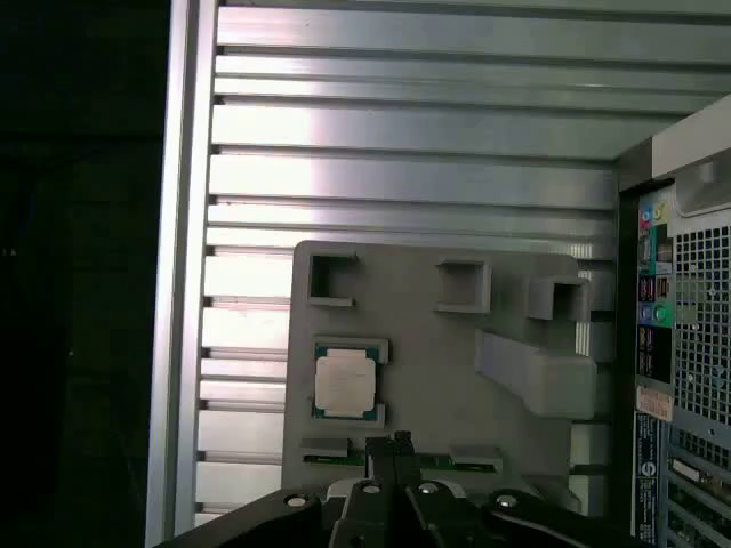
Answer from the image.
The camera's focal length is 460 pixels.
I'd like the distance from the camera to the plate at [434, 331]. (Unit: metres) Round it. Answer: 0.34 m
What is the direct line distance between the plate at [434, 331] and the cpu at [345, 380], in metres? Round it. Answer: 0.08 m
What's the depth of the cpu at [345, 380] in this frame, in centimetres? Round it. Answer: 33 cm
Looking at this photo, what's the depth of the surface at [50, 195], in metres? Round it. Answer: 1.19 m
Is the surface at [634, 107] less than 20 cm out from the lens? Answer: No
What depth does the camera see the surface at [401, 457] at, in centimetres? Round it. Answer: 14 cm
